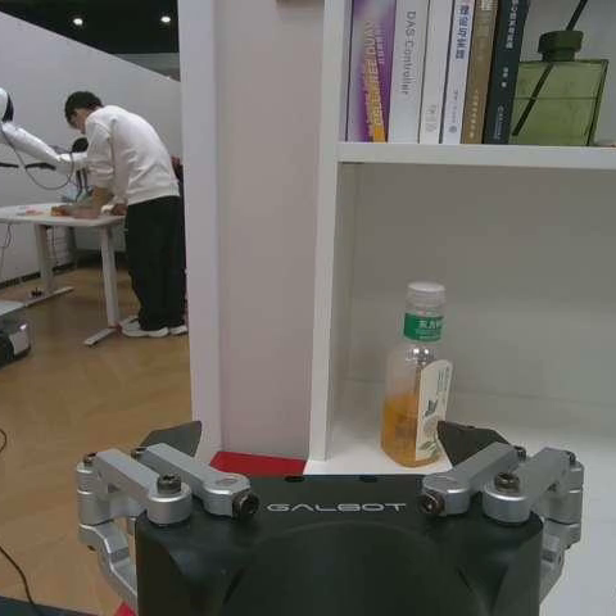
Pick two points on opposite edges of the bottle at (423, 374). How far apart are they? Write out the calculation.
Real size ≈ 6.8 cm
Opposite edges: (386, 371), (450, 377)
Apparent size = √((450 - 386)² + (377 - 371)²) = 64 px
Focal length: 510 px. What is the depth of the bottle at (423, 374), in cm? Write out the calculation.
Depth = focal length · real size / apparent size = 510 · 6.8 / 64 = 54.2 cm
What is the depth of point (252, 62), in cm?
70.3
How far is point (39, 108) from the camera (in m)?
4.390
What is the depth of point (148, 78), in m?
5.903
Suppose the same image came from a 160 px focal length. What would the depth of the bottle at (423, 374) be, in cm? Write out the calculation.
Depth = focal length · real size / apparent size = 160 · 6.8 / 64 = 17.0 cm
